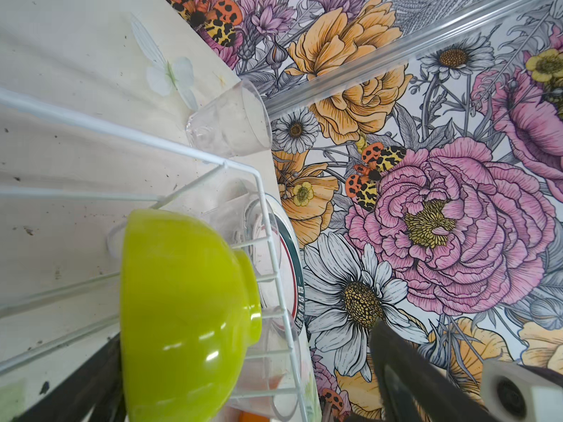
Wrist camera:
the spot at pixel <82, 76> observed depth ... 0.178m
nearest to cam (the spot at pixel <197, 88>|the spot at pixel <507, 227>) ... The spot at pixel <197, 88>
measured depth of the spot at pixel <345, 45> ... 0.526m
